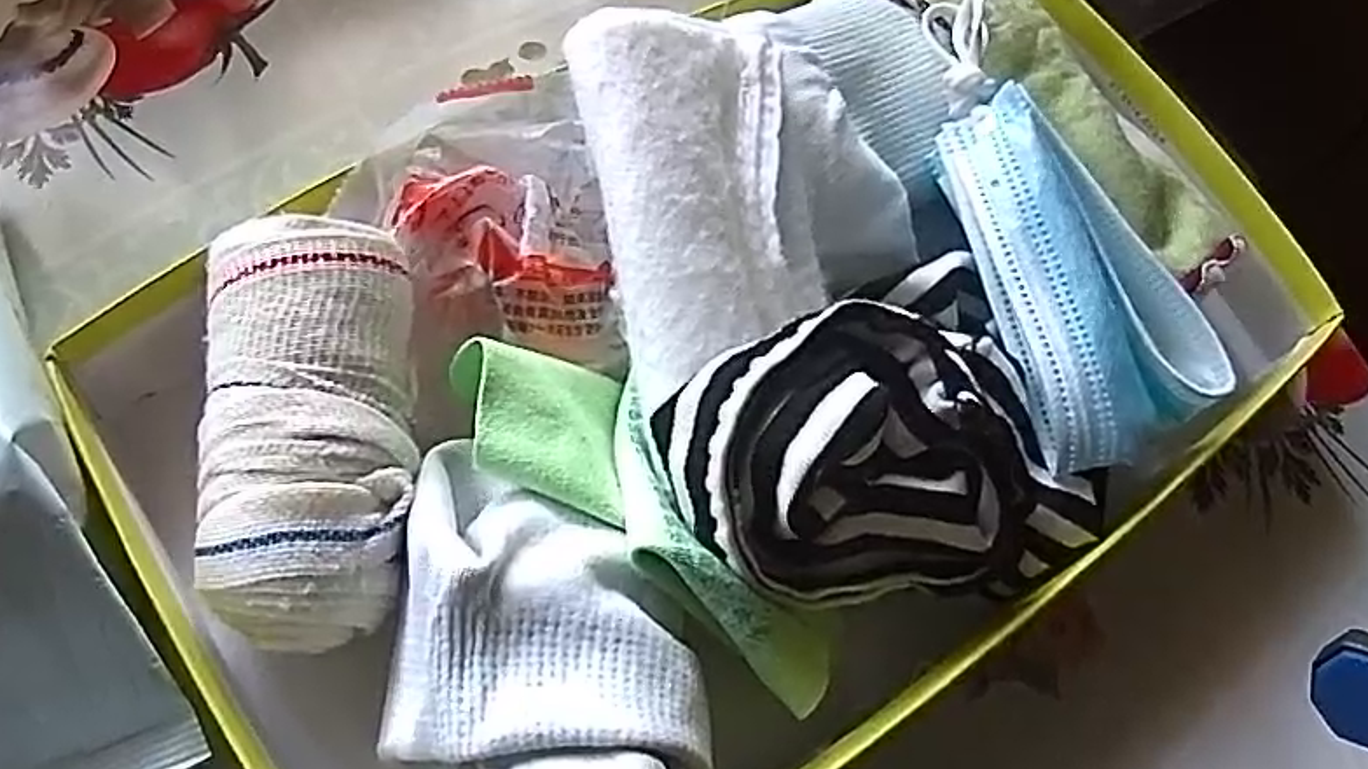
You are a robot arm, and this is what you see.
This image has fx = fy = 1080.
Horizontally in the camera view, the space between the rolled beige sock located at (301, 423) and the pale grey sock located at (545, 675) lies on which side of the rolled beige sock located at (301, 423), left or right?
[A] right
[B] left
[A]
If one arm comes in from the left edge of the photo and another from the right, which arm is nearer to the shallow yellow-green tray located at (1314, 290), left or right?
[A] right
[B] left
[A]
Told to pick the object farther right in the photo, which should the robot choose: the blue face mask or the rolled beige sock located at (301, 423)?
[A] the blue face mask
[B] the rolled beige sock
[A]
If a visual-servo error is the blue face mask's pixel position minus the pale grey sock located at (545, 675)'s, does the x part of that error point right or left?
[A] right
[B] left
[A]
